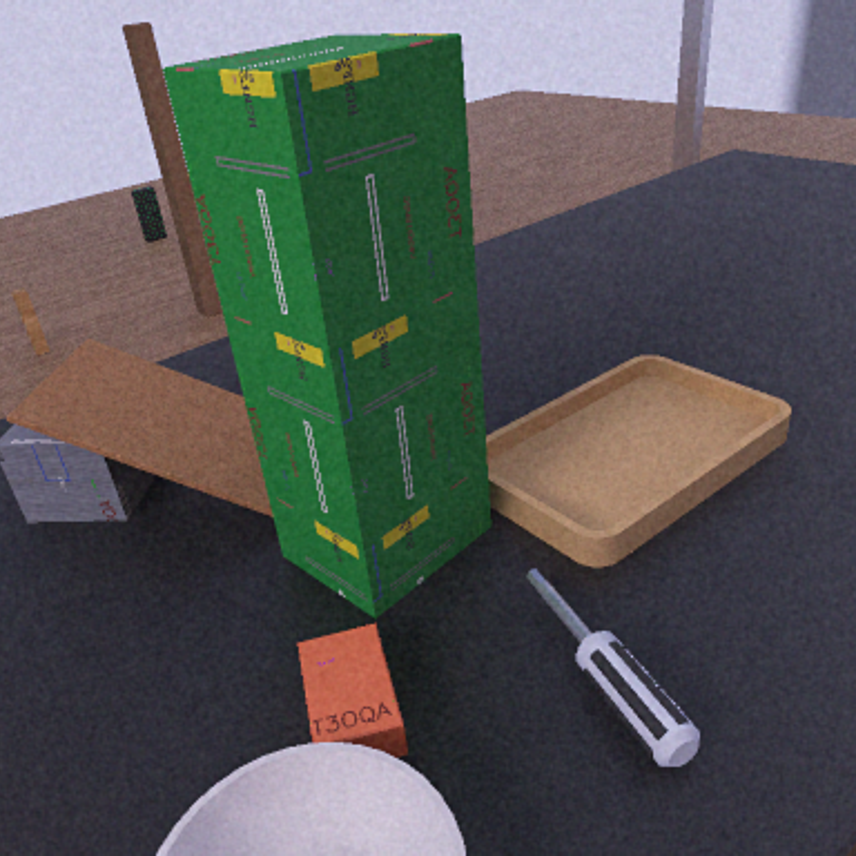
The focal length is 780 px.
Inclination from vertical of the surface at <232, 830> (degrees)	36
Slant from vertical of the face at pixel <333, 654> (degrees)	90
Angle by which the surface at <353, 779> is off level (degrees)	60
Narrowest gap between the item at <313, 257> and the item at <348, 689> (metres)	0.020
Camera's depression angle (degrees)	32
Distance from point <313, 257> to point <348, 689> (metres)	0.165
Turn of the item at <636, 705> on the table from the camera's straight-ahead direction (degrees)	20
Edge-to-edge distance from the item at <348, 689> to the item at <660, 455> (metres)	0.105
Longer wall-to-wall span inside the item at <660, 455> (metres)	0.162
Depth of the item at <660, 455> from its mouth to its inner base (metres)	0.013
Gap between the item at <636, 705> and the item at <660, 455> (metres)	0.026
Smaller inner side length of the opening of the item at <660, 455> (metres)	0.098
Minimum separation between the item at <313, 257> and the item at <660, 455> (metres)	0.012
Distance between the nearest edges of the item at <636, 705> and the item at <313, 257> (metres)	0.043
